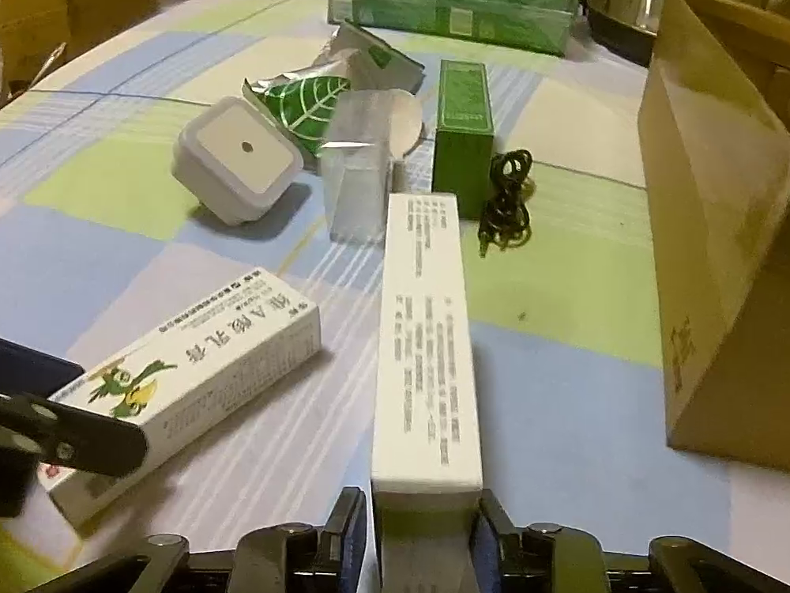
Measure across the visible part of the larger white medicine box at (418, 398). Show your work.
True size ≈ 2.2 cm
Edge pixels: (375, 398), (476, 398)
Size in pixels = 476 − 375 = 101 px
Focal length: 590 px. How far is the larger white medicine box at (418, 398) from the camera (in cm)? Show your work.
Distance from the camera = focal length × true size ÷ size in pixels = 590 × 2.2 ÷ 101 = 12.9 cm
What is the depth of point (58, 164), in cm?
36.4
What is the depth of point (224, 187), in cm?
28.5
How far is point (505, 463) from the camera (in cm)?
21.7
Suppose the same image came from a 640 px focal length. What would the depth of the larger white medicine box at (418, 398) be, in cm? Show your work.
Distance from the camera = focal length × true size ÷ size in pixels = 640 × 2.2 ÷ 101 = 13.9 cm
